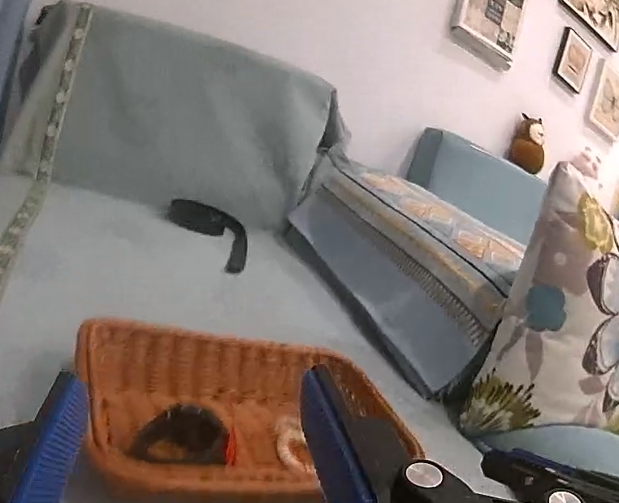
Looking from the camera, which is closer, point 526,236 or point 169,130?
point 169,130

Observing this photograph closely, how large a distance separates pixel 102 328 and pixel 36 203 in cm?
59.2

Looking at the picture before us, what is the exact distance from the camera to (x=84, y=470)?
0.325 m

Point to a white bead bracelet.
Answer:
(292, 442)

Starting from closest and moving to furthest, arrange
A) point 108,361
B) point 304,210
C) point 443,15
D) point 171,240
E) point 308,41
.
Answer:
point 108,361 → point 171,240 → point 304,210 → point 308,41 → point 443,15

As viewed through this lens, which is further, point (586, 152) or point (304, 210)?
point (586, 152)

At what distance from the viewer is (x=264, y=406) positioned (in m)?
0.489

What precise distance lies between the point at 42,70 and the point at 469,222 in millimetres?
1032

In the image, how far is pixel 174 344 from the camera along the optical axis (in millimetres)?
453

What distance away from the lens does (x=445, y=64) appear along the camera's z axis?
63.06 inches

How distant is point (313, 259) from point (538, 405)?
0.673 m

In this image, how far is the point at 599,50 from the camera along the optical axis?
1.859 metres

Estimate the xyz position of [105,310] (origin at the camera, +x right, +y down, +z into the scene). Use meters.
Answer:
(-0.250, 0.073, 0.578)

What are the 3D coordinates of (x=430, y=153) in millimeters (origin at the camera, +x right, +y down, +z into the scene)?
(408, -319, 1608)

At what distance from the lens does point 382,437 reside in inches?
3.97

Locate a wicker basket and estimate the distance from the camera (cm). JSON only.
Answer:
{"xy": [190, 361], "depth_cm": 46.0}

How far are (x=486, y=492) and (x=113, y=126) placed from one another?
107.2cm

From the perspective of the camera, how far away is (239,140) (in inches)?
49.05

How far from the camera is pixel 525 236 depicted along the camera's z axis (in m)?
1.802

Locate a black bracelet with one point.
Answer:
[179,434]
